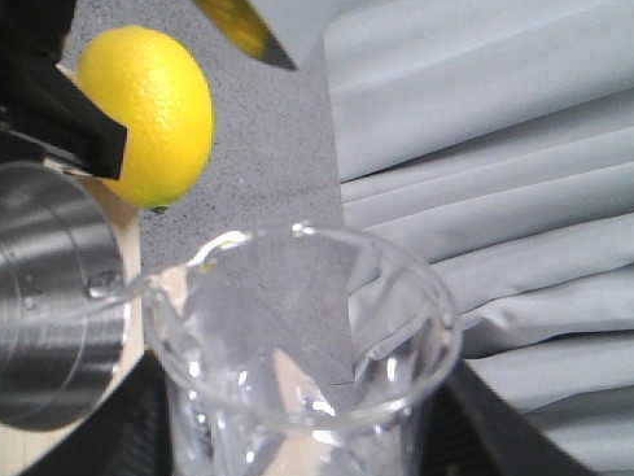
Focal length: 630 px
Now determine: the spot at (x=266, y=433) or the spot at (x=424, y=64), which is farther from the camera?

the spot at (x=424, y=64)

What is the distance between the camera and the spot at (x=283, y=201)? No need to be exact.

54 cm

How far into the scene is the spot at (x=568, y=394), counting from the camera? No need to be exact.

52 cm

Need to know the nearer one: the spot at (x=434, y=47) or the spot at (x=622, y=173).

the spot at (x=622, y=173)

